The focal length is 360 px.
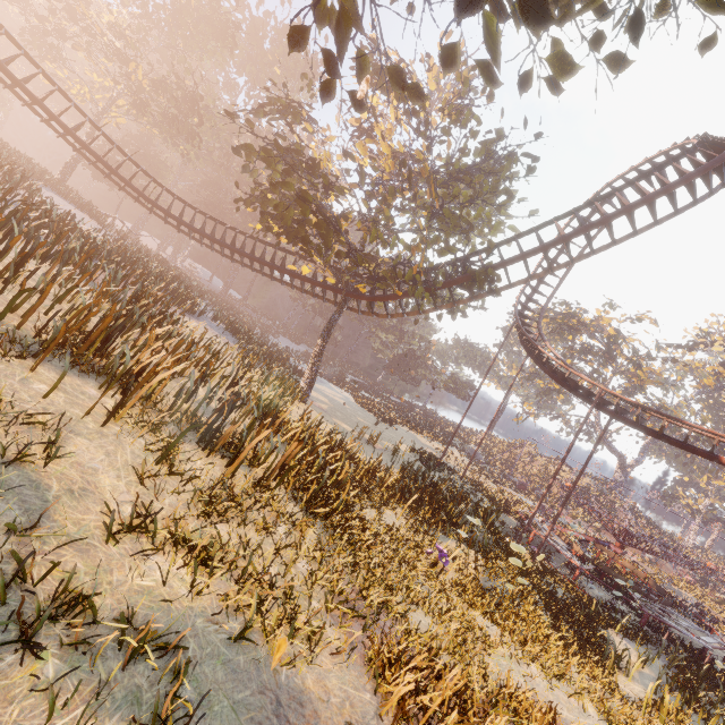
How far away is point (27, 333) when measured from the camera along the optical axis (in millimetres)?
6359

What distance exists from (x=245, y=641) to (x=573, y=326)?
53.5m

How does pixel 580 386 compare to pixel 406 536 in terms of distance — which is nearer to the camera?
pixel 406 536

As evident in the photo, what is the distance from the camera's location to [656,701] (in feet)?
37.5

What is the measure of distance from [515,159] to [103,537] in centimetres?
2079

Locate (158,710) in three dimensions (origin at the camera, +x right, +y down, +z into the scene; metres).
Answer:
(-1.46, 2.49, 2.60)

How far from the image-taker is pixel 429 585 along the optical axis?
9.61 m

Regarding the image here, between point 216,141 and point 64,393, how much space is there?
47.4 metres

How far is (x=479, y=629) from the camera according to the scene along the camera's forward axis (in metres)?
8.45

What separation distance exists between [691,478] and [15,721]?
9630cm

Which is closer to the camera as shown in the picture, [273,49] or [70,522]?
[70,522]

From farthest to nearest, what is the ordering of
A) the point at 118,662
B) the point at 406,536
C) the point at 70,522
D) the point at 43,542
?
1. the point at 406,536
2. the point at 70,522
3. the point at 43,542
4. the point at 118,662

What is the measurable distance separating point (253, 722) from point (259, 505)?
3760 millimetres

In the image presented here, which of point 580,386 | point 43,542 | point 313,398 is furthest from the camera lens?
point 313,398

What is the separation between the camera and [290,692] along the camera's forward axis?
3.46 meters

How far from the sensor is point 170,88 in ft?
116

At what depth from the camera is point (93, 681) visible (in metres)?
2.49

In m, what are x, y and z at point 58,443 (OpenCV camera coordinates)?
(-3.74, 1.00, 4.46)

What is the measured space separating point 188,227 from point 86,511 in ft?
85.8

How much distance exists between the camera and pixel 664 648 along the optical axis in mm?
17141

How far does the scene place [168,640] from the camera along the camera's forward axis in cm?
312

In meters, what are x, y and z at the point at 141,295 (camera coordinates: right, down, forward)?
(-7.62, -2.32, 12.48)

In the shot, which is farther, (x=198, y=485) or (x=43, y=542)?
(x=198, y=485)
